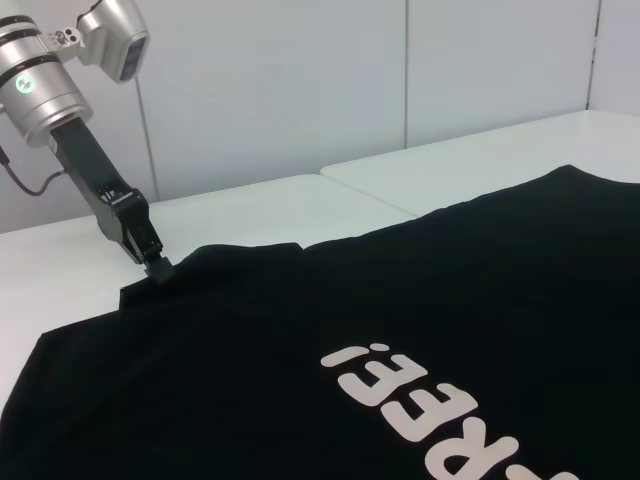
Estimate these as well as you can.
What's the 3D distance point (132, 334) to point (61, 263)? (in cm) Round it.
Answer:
20 cm
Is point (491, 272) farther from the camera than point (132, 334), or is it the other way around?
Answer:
point (491, 272)
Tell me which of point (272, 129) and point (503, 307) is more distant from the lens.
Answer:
point (272, 129)
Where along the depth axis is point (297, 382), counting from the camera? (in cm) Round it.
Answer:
39 cm
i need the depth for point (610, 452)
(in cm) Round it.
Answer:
32 cm
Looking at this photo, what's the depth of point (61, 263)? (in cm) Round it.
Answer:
61 cm
